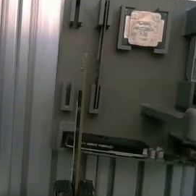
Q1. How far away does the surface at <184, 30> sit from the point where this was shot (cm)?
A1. 39.3 centimeters

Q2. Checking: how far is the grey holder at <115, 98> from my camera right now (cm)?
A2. 38.5 centimeters

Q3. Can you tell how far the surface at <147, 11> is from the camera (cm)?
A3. 37.1 centimeters

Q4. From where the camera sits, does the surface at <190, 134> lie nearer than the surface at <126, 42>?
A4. yep

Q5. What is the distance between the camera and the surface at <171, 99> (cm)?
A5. 39.7 centimeters

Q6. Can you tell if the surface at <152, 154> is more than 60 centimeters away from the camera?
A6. nope

